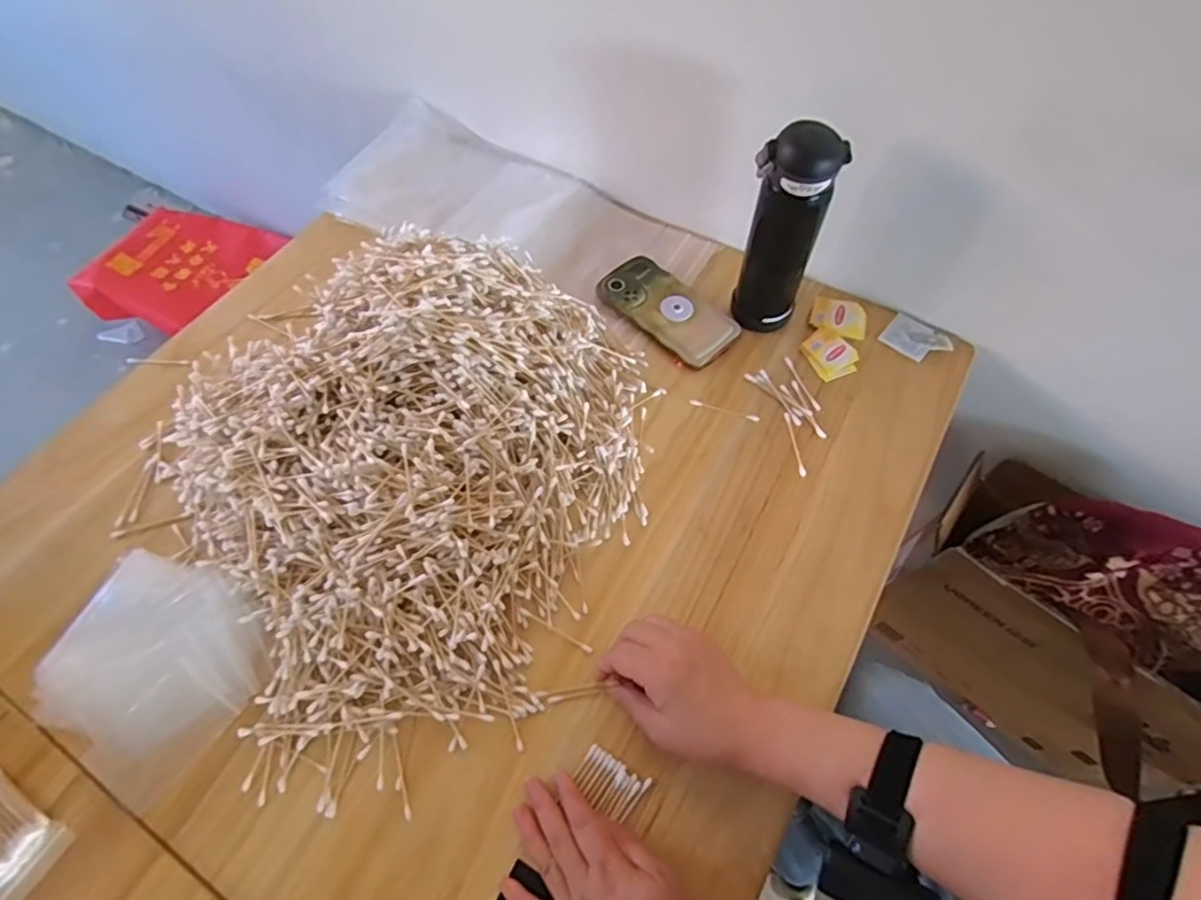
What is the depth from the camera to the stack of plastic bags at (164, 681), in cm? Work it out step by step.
Edge pixels: (240, 591), (84, 760)
Actual size across the line of sight ≈ 19.2 cm
Size in pixels = √((240 - 84)² + (760 - 591)²) = 230 px
Focal length ≈ 600 px
Depth = focal length · actual size / size in pixels = 600 · 19.2 / 230 = 50.1 cm
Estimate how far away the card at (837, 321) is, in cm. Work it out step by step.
Edge pixels: (811, 308), (867, 326)
Actual size across the line of sight ≈ 6.5 cm
Size in pixels = √((867 - 811)² + (326 - 308)²) = 59 px
Depth = focal length · actual size / size in pixels = 600 · 6.5 / 59 = 66.1 cm
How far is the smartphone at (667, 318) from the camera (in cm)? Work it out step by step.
Edge pixels: (611, 270), (722, 352)
Actual size across the line of sight ≈ 15.5 cm
Size in pixels = √((722 - 611)² + (352 - 270)²) = 138 px
Depth = focal length · actual size / size in pixels = 600 · 15.5 / 138 = 67.4 cm
